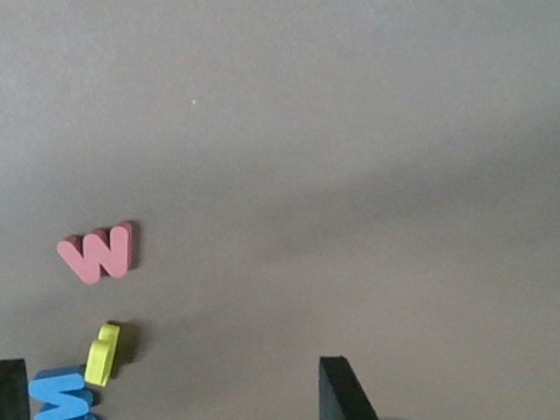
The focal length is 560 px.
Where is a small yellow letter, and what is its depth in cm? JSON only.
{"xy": [103, 352], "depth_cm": 25.7}
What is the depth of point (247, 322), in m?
0.266
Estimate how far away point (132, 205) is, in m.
0.259
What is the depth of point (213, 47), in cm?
23.7
